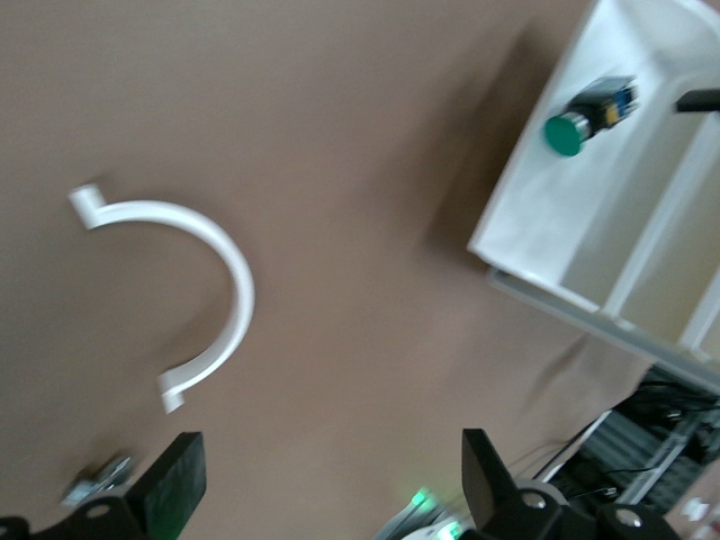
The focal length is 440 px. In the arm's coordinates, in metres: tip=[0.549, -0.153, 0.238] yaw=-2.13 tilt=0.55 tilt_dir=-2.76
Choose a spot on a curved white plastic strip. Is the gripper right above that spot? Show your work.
Curved white plastic strip: pixel (93, 210)
Spot straight below the gripper: (223, 253)
Offset right in the picture: about -0.083 m
Offset up in the picture: about 0.047 m
Picture right, in the arm's axes = (cos(yaw), sin(yaw)) = (cos(-2.13), sin(-2.13)) = (-0.531, -0.848)
Picture up, in the arm's axes = (-sin(yaw), cos(yaw)) = (0.848, -0.531)
Move = offset right * picture right + offset up * picture up = -0.083 * (-0.531, -0.848) + 0.047 * (0.848, -0.531) = (0.084, 0.045) m
Goal = tip + move = (0.549, -0.153) + (0.084, 0.045) = (0.633, -0.108) m
Distance to move = sqrt(0.084^2 + 0.045^2) = 0.095 m
Lined up (within 0.02 m)? 0.095 >= 0.02, so no
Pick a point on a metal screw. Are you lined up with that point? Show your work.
Metal screw: pixel (626, 516)
Spot straight below the gripper: (223, 253)
Offset right in the picture: about 0.035 m
Offset up in the picture: about 0.035 m (as if seen from straight overhead; perspective puts the point's pixel below the landing spot)
Picture right, in the arm's axes = (cos(yaw), sin(yaw)) = (cos(-2.13), sin(-2.13)) = (-0.531, -0.848)
Picture up, in the arm's axes = (-sin(yaw), cos(yaw)) = (0.848, -0.531)
Move = offset right * picture right + offset up * picture up = 0.035 * (-0.531, -0.848) + 0.035 * (0.848, -0.531) = (0.011, -0.048) m
Goal = tip + move = (0.549, -0.153) + (0.011, -0.048) = (0.560, -0.201) m
Distance to move = sqrt(0.011^2 + (-0.048)^2) = 0.049 m
Lined up (within 0.02 m)? 0.049 >= 0.02, so no
